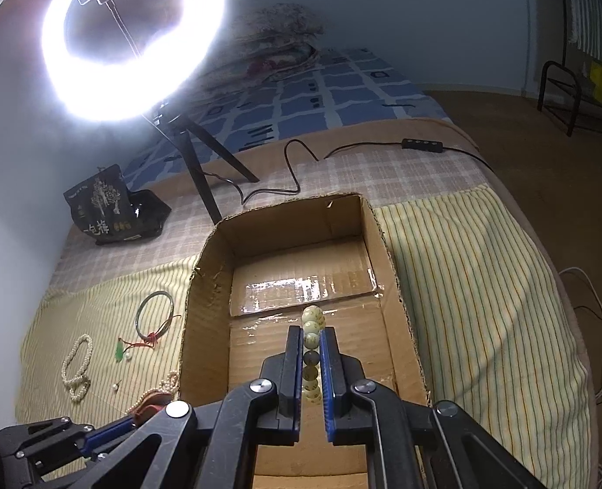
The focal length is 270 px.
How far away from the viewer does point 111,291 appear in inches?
14.48

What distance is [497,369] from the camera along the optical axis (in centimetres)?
17.3

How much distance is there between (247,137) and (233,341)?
0.512 m

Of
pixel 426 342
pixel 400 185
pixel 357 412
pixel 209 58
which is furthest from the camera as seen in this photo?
pixel 209 58

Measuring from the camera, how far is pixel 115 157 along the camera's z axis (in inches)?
30.53

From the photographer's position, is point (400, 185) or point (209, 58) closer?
point (400, 185)

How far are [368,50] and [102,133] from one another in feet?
4.023

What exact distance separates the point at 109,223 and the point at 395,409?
52.8cm

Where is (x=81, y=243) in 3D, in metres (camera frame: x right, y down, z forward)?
(-0.557, -0.014, 0.515)

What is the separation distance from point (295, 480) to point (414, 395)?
0.118m

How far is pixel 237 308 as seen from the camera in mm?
277

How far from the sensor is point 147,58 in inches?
9.16

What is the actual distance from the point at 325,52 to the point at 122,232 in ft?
4.403

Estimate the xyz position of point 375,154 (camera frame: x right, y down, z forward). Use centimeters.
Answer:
(12.0, -14.8, 41.0)

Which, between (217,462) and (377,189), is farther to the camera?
(377,189)

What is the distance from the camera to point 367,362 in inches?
8.35

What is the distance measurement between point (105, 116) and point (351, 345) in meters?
0.415

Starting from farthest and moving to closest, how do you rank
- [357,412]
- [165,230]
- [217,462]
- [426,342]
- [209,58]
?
1. [209,58]
2. [165,230]
3. [426,342]
4. [357,412]
5. [217,462]

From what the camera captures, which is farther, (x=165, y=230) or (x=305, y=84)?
(x=305, y=84)

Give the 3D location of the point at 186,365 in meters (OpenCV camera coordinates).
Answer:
(-0.097, 0.099, 0.195)

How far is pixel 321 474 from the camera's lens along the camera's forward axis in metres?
0.158

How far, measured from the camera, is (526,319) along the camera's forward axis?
18.6 centimetres

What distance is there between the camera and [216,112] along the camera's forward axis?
2.756 feet
